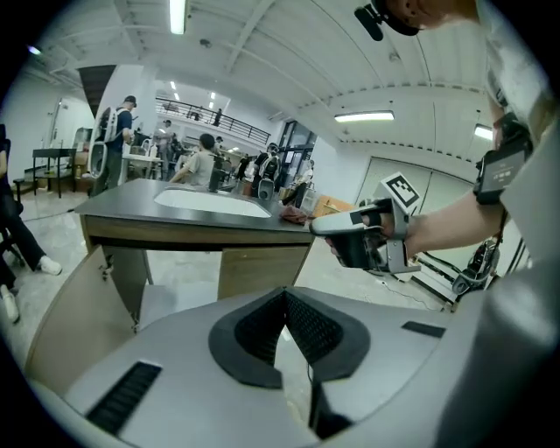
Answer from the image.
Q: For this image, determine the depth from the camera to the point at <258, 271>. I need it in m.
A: About 0.48 metres
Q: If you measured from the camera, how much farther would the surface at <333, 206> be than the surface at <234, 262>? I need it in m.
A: About 3.24 metres
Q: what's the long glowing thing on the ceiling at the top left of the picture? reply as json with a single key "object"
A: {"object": "ceiling light"}
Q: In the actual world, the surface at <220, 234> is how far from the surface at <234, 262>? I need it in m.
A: About 0.12 metres
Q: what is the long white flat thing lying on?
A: it's lying on top of the dark-topped table.
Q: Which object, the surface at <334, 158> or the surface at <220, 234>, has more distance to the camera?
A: The surface at <334, 158>
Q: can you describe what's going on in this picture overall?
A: it's a fisheye view of a big, busy indoor workspace with white walls and ceiling lights, seen from over a gripper with dark ridged jaws. a dark-topped table with an open cabinet door stands in front, and several people are standing or sitting around the room. on the right, someone's arm reaches in with a handheld device that has a black and white marker on it.
